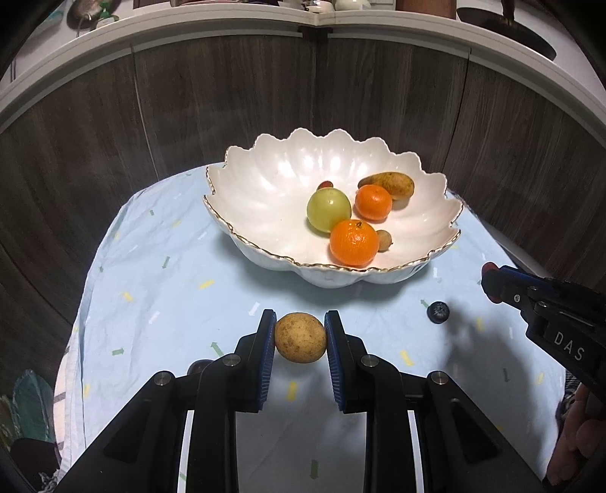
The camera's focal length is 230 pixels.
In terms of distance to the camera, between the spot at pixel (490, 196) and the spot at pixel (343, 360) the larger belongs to the spot at pixel (490, 196).
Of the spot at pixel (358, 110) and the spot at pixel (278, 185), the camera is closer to the spot at pixel (278, 185).
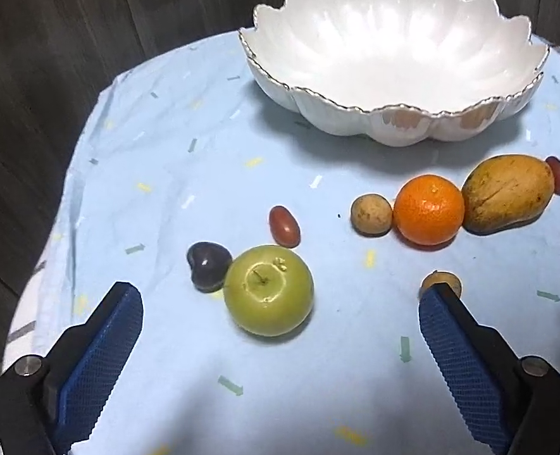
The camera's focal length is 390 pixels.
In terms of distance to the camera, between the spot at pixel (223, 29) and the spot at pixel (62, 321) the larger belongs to the spot at pixel (223, 29).
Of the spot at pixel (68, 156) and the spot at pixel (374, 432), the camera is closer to the spot at pixel (374, 432).
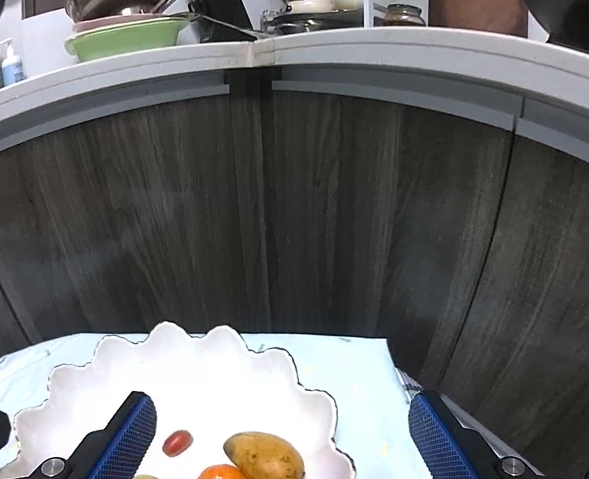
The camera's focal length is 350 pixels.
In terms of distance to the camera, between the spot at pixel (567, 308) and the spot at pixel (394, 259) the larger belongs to the spot at pixel (394, 259).
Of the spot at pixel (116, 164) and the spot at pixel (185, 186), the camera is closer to the spot at pixel (116, 164).
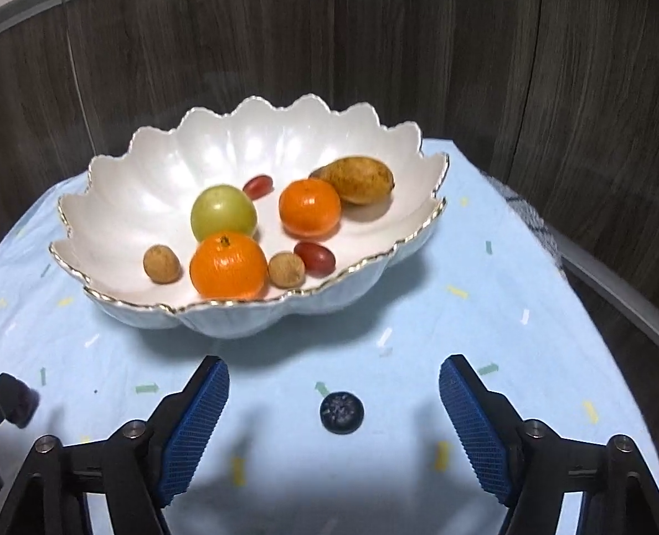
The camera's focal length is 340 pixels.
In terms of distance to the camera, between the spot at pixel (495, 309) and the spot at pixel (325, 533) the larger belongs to the spot at pixel (495, 309).
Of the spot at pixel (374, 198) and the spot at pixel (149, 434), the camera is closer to the spot at pixel (149, 434).
